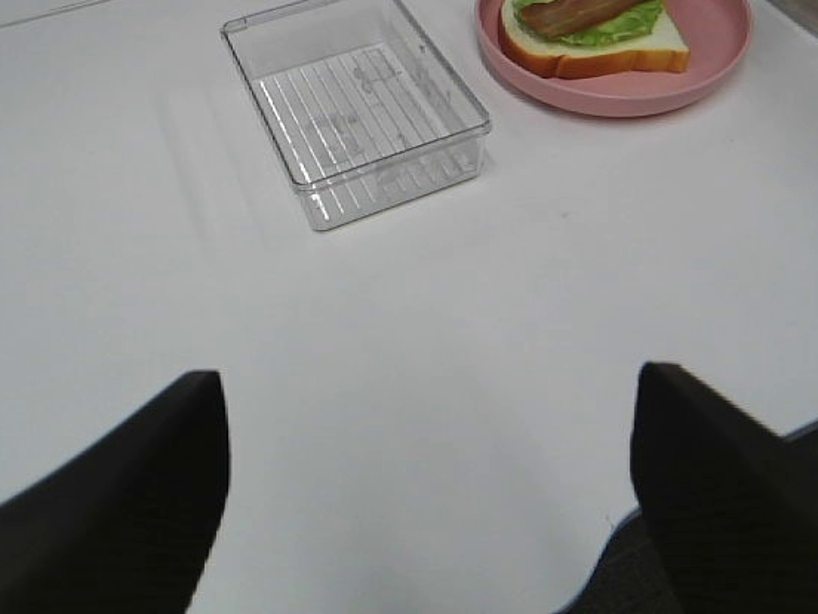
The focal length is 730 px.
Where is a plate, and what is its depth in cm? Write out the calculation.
Position in the image: (707, 6)
Opposite edges: (477, 28), (750, 28)
Apparent size = 750 - 477 = 273 px
Physical size ≈ 20.3 cm
Distance = focal length × physical size / apparent size = 730 × 20.3 / 273 = 54.3 cm
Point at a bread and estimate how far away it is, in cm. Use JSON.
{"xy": [658, 51], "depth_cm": 54.5}
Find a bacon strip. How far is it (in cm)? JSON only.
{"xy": [599, 2], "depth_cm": 57.1}
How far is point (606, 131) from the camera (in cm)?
52.5
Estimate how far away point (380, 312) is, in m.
0.43
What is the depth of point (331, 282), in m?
0.45
